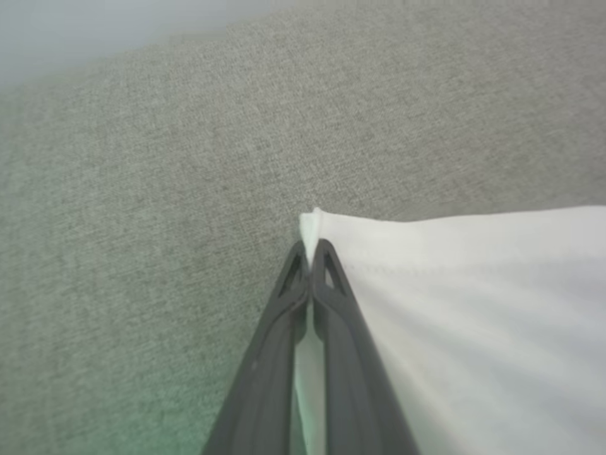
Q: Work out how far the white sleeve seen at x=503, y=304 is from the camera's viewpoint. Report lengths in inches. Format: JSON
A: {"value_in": 3.7}
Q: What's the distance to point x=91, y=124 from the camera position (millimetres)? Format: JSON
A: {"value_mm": 116}
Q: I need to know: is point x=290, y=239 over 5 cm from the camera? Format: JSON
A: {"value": true}
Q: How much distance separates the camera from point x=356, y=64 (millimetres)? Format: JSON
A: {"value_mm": 128}
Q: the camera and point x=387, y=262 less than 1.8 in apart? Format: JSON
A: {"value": false}
